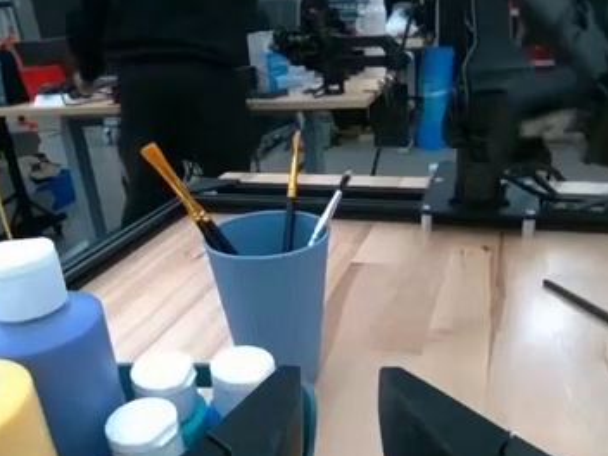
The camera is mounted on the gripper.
Measured from the fingertips, the cup seen at column 270, row 278 is 9.4 inches away.
The off-center distance of the blue bottle seen at column 38, row 329 from the gripper centerline is 4.0 inches left.
The along-axis distance from the fingertips to the blue bottle seen at column 38, row 329 works out to 3.4 inches.
